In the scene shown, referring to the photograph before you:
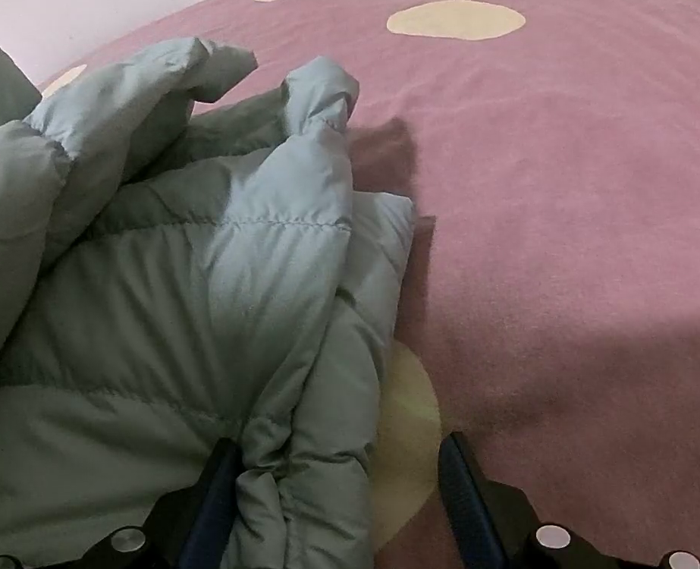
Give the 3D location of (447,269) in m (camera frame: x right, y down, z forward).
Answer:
(0.034, -0.005, 0.162)

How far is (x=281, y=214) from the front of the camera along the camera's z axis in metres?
0.135

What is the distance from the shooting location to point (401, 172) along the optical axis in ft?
0.663

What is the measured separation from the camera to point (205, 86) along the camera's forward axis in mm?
161

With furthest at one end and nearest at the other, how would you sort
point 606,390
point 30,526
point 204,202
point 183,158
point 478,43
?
point 478,43 → point 183,158 → point 204,202 → point 606,390 → point 30,526

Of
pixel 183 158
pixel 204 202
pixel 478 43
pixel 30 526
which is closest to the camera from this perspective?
pixel 30 526

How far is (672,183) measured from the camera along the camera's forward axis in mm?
164

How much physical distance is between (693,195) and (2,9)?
89.3 cm

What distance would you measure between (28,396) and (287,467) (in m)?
0.086

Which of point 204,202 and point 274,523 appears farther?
point 204,202

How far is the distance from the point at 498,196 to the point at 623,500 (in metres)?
0.122

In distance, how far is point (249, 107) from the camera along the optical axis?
0.595 feet

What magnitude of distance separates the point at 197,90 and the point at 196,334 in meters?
0.098

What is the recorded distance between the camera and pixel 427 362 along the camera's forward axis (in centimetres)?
14.1

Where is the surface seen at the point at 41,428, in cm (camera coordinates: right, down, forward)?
(-9.1, 4.0, 11.2)

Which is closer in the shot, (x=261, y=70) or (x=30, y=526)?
(x=30, y=526)

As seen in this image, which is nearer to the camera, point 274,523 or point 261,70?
point 274,523

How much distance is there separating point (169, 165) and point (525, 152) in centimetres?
15.2

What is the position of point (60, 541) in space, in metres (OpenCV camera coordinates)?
(-0.077, 0.066, 0.093)

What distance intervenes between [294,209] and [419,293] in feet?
0.170

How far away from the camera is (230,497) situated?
0.317 feet

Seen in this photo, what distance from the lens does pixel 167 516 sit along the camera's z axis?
0.077m

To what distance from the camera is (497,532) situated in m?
0.074
